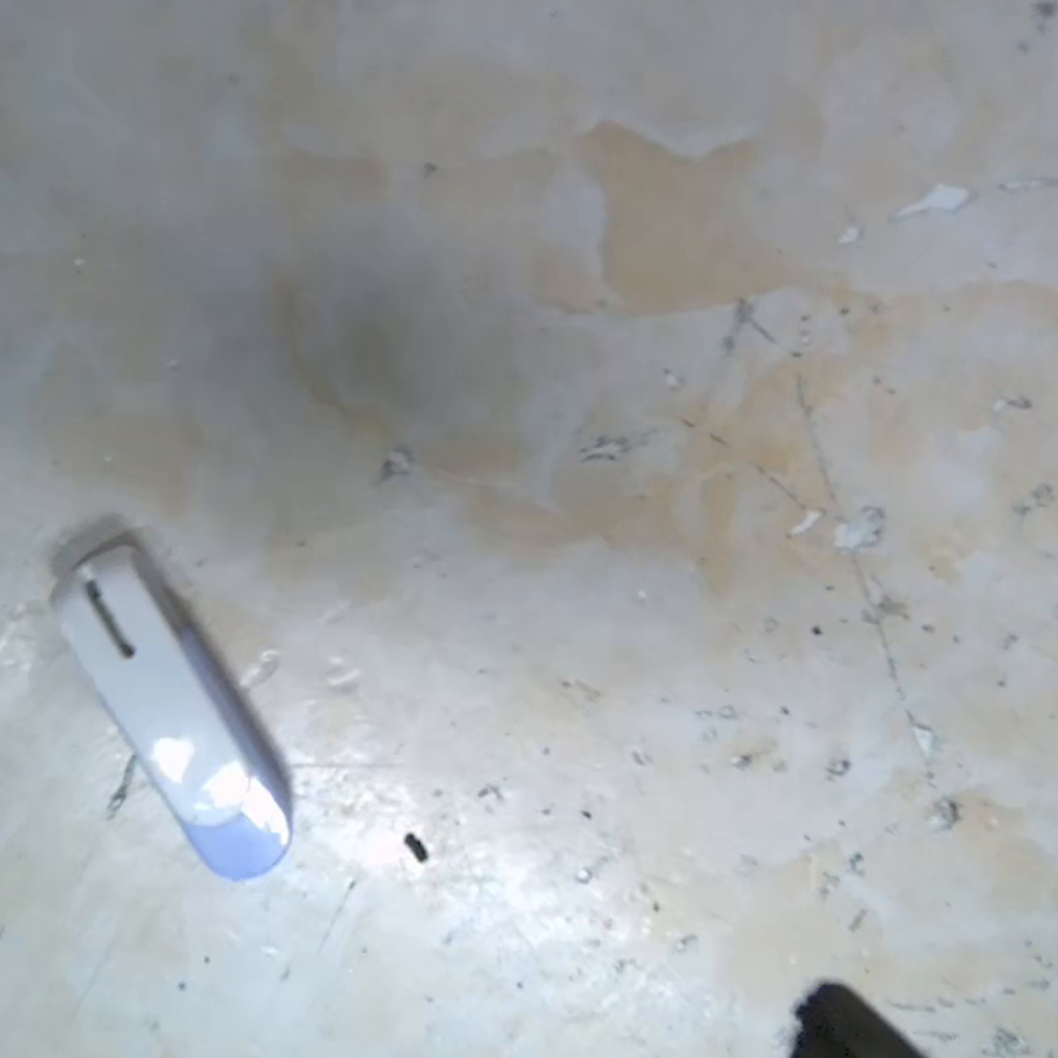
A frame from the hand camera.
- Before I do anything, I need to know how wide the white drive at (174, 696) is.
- 19 millimetres
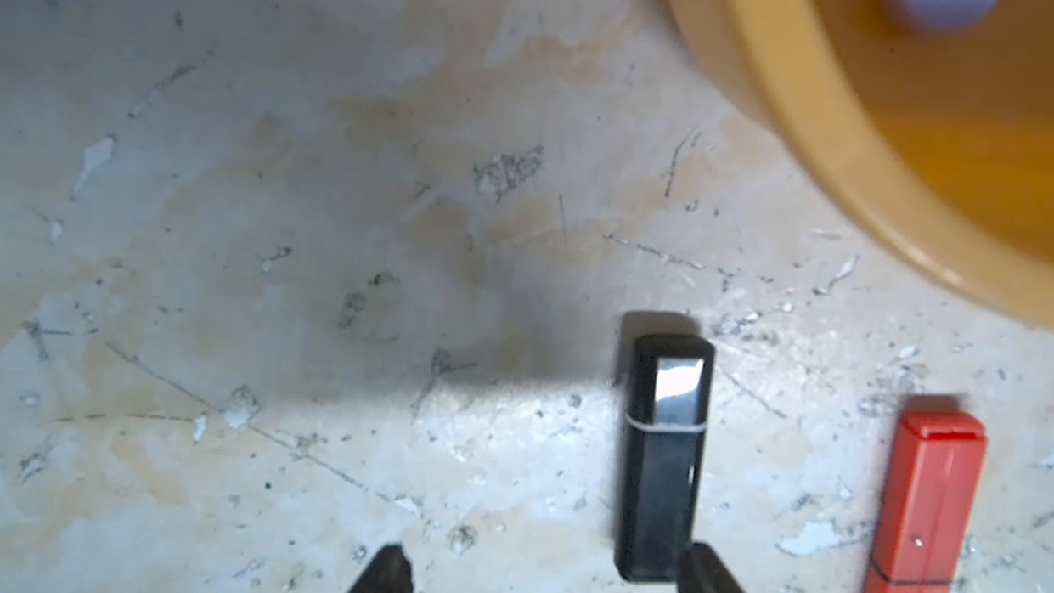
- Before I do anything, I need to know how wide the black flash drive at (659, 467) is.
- 18 millimetres
